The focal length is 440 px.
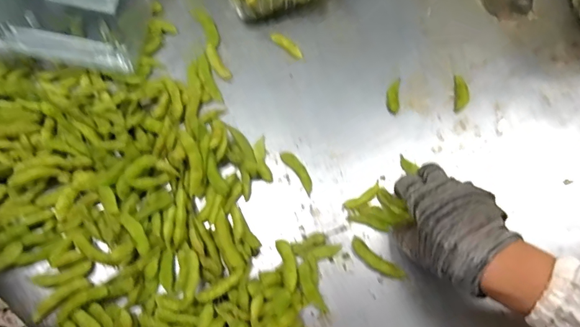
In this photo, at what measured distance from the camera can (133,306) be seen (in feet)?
1.391

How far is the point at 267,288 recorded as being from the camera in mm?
415

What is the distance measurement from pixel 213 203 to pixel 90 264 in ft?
0.444

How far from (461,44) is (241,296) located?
0.367m

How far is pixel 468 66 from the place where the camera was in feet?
1.634

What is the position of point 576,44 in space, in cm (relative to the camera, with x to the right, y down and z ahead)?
(32.2, -13.3, 49.6)

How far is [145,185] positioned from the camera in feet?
1.450

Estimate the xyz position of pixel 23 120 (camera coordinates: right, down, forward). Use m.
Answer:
(-0.290, -0.047, 0.489)

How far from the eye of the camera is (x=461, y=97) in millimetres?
485

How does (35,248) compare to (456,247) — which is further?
(35,248)

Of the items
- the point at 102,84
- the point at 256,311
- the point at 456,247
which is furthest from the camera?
the point at 102,84

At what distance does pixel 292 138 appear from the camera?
0.480 m

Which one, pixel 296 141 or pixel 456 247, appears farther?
pixel 296 141

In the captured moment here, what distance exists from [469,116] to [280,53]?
0.728ft

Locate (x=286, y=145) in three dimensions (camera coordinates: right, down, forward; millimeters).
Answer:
(-4, -19, 477)

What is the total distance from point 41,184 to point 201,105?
183mm

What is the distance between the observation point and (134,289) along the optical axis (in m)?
0.420

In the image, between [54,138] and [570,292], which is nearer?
[570,292]

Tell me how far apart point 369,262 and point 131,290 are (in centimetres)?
22.8

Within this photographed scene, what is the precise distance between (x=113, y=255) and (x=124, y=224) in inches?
1.24

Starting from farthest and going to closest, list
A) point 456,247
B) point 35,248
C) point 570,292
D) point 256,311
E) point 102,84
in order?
point 102,84, point 35,248, point 256,311, point 456,247, point 570,292

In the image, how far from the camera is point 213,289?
0.413m

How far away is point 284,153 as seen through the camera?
0.470 metres
